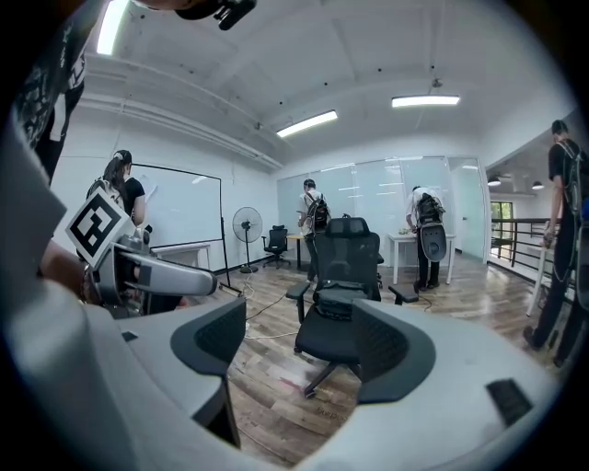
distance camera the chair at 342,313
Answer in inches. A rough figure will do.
approx. 30 in
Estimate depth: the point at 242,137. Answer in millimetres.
approx. 3041 mm
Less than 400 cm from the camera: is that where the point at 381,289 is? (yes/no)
yes
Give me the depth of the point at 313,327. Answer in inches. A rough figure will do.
approx. 25 in
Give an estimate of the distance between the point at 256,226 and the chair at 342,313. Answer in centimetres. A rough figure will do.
approx. 268 cm
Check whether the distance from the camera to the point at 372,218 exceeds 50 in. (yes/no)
yes
